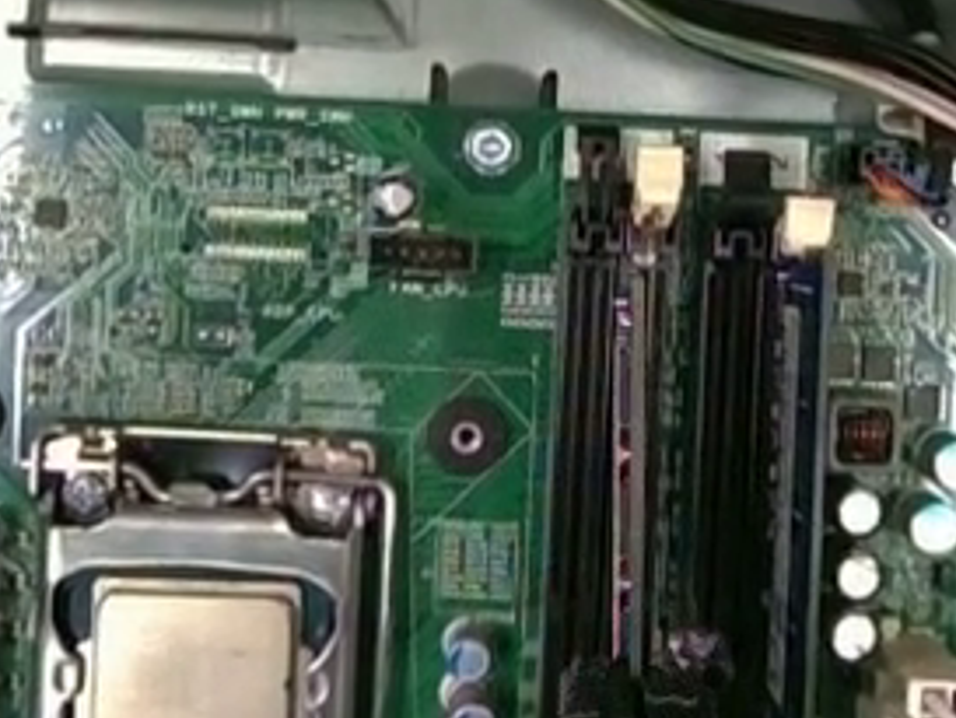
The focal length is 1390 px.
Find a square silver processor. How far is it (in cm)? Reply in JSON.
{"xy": [187, 716], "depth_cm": 20.0}
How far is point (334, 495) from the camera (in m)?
0.204
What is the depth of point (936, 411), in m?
0.209
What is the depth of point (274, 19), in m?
0.189
